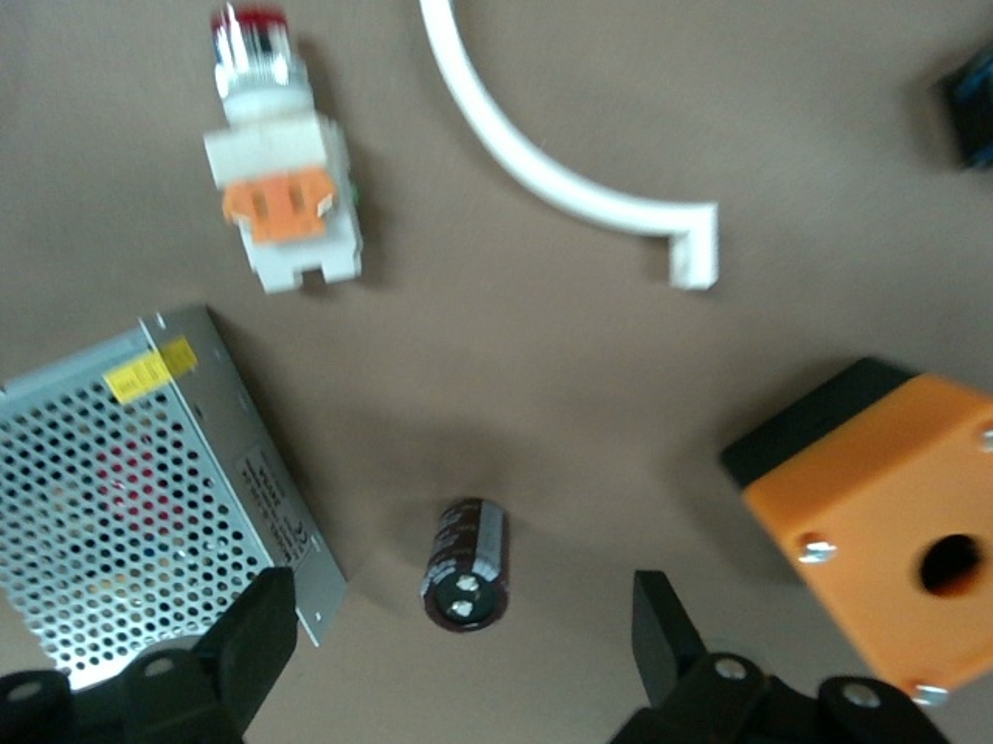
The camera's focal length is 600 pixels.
* **the capacitor at (467,561) aperture needed (metres):** 0.026
